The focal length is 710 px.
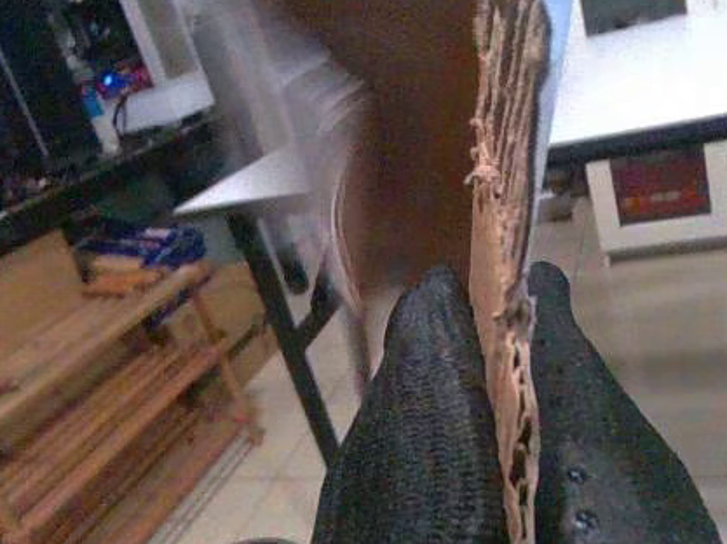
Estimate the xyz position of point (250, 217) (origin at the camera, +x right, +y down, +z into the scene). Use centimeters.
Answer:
(-13.9, -6.8, 88.6)

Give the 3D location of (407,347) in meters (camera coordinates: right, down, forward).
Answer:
(0.005, 0.008, 0.073)

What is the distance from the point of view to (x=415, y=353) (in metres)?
0.07

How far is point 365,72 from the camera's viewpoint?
12.2 cm

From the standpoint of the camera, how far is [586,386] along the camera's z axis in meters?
0.07

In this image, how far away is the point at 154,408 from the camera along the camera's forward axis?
1327mm

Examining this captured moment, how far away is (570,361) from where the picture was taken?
69 mm

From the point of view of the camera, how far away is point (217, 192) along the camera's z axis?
3.023 ft

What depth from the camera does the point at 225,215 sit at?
0.88 metres

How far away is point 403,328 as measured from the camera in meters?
0.08

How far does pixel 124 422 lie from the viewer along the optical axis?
1.33 metres

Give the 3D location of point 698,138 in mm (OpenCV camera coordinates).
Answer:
(302, -120, 611)

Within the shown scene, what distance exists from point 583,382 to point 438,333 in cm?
1.5

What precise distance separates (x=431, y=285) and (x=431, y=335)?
11 mm
